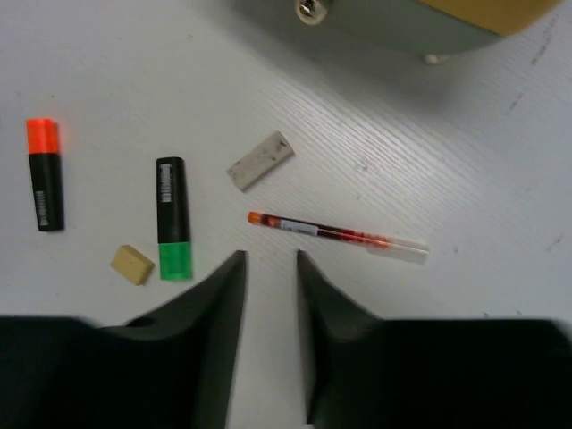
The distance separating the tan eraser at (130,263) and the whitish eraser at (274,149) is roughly 16 cm.
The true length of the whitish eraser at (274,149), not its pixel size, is 5 cm.
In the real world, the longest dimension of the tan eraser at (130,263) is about 4 cm.
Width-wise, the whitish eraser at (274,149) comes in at 2 cm.
